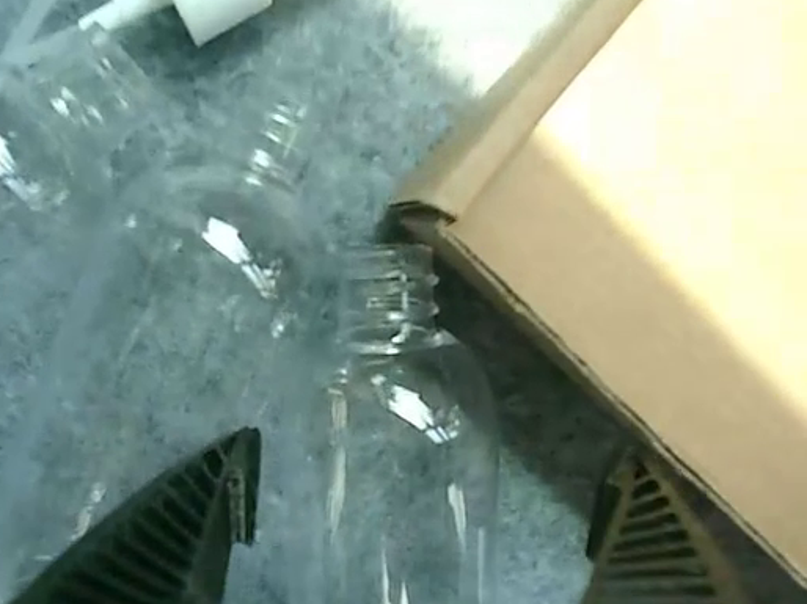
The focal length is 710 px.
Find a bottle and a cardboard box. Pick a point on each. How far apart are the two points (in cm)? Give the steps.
Bottle: pixel (396, 600), depth ≈ 16.1 cm
Cardboard box: pixel (624, 192), depth ≈ 14.7 cm
Gap in the image plane ≈ 10.1 cm
Depth gap = 16.1 − 14.7 = 1.4 cm
Straight-line distance = √(gap in the image plane² + depth gap²) = √(10.1² + 1.4²) = 10.2 cm
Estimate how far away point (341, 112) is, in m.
0.14
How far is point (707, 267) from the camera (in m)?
0.15
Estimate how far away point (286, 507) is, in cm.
15.7
